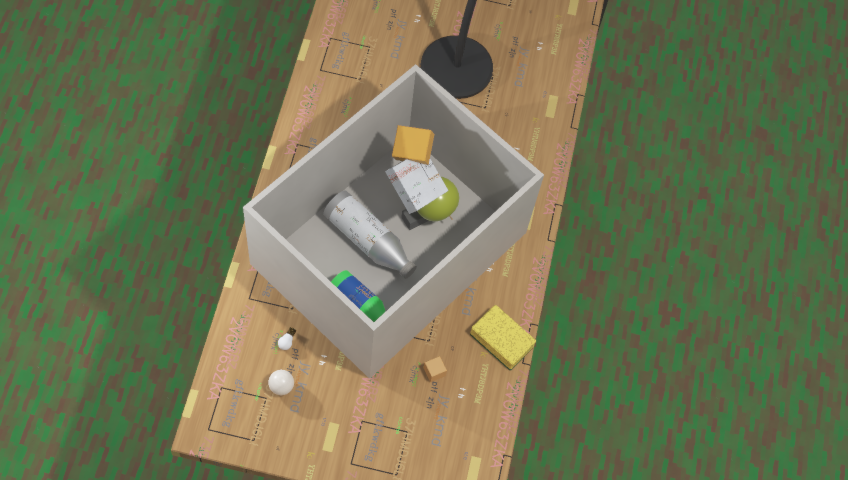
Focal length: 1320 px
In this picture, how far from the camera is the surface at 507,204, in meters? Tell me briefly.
2.17 metres or so.
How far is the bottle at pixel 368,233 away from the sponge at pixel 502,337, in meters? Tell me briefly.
I'd say 0.30 metres.
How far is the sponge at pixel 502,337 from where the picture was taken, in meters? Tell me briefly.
Approximately 2.26 metres.
